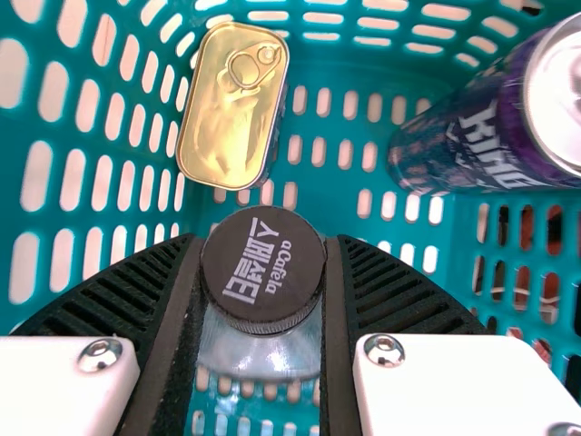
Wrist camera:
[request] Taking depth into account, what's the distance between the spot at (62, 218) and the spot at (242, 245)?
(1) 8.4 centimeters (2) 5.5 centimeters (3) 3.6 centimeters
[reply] (1) 8.4 centimeters
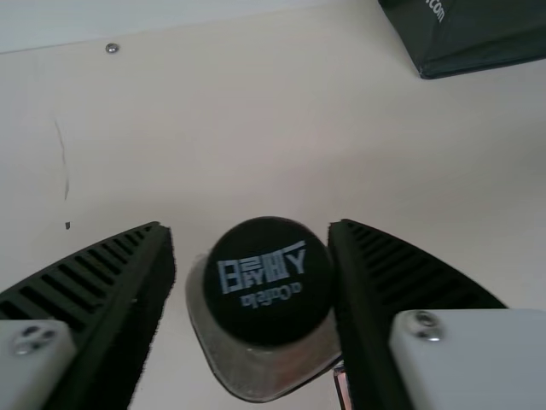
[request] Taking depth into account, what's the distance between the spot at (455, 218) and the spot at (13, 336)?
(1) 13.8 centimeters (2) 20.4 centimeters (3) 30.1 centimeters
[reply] (3) 30.1 centimeters
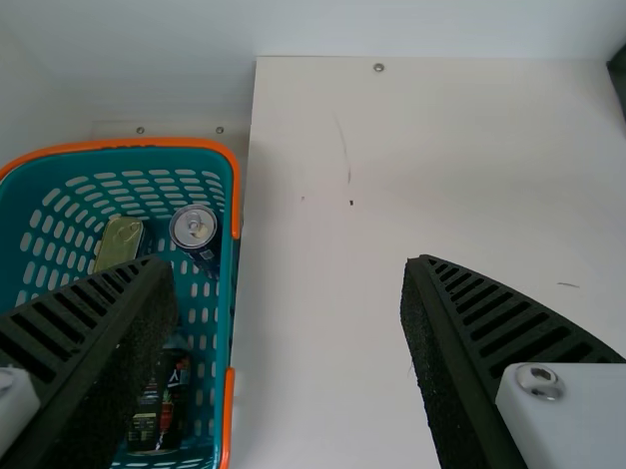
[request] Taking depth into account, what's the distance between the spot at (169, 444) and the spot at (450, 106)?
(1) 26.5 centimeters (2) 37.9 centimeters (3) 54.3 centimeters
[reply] (3) 54.3 centimeters
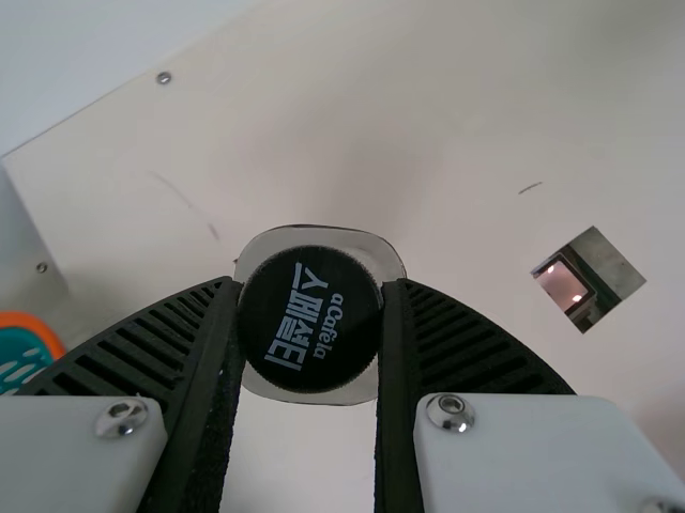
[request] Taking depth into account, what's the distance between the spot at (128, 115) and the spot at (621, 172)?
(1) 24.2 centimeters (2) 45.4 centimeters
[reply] (2) 45.4 centimeters
